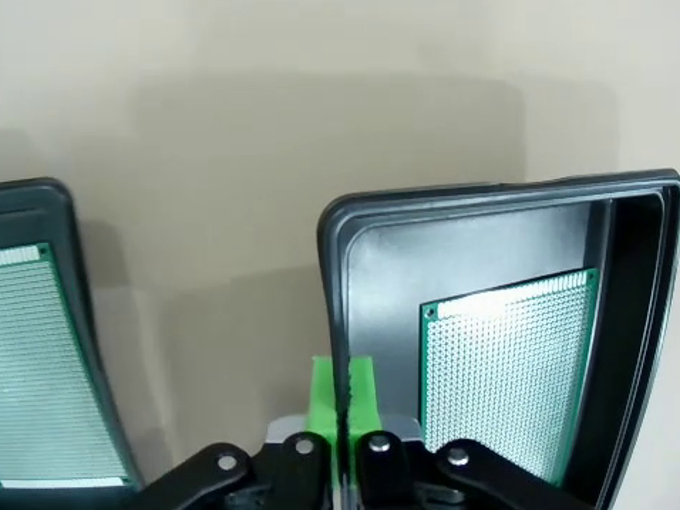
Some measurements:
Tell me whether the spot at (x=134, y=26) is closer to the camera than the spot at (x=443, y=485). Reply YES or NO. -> NO
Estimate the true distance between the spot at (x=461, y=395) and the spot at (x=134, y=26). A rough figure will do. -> 17 centimetres
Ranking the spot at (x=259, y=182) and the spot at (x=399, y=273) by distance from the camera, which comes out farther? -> The spot at (x=259, y=182)
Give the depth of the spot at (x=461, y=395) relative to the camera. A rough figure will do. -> 17 centimetres
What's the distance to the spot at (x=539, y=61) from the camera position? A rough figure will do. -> 19 centimetres
